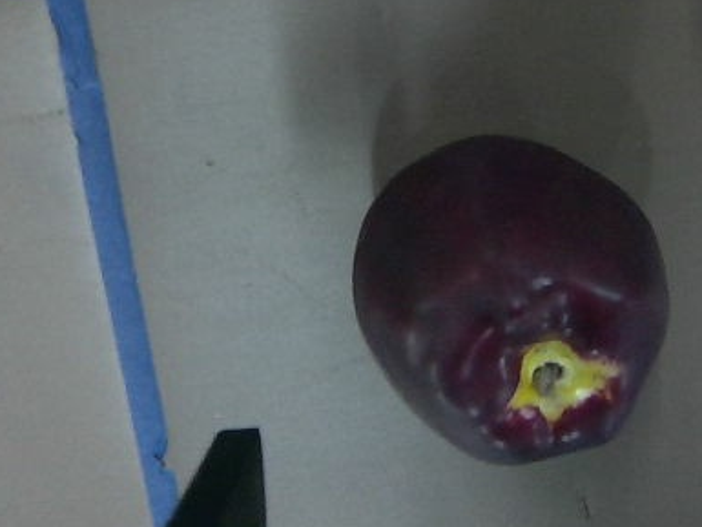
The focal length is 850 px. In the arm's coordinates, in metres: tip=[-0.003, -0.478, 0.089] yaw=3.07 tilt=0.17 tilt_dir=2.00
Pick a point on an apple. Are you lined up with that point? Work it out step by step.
Apple: pixel (511, 290)
Spot straight below the gripper: (499, 379)
Offset right in the image ~ 0.003 m
Offset up in the image ~ 0.018 m
Image right, in the arm's axes = (cos(yaw), sin(yaw)) = (cos(3.07), sin(3.07)) = (-0.997, 0.072)
Image up, in the arm's axes = (-sin(yaw), cos(yaw)) = (-0.072, -0.997)
Move = offset right * image right + offset up * image up = 0.003 * (-0.997, 0.072) + 0.018 * (-0.072, -0.997) = (-0.004, -0.018) m
Goal = tip + move = (-0.003, -0.478) + (-0.004, -0.018) = (-0.007, -0.496) m
Length of the move = sqrt((-0.004)**2 + (-0.018)**2) = 0.018 m
Lined up (within 0.02 m)? 0.018 < 0.02, so yes
